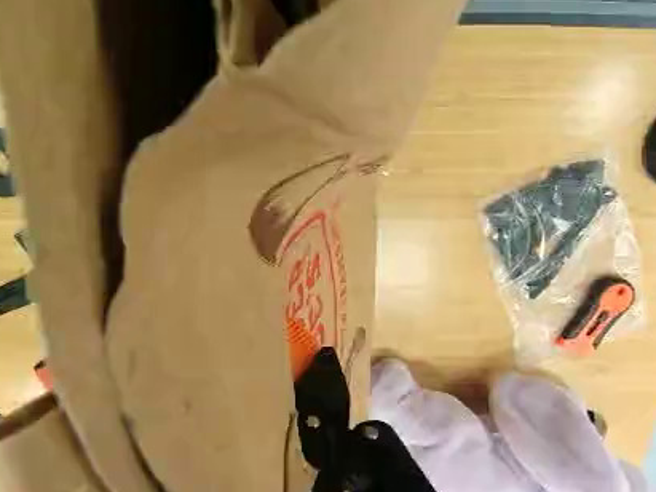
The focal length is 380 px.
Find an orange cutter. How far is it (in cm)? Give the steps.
Pixel: (596, 313)
Endpoints: (576, 348), (621, 279)
Apparent size = √((621 − 576)² + (348 − 279)²) = 82 px
Real size ≈ 9.7 cm
Depth = focal length × real size ÷ apparent size = 380 × 9.7 ÷ 82 = 45.0 cm
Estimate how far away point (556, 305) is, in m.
0.46
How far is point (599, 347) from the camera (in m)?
0.48
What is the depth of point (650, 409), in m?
0.51
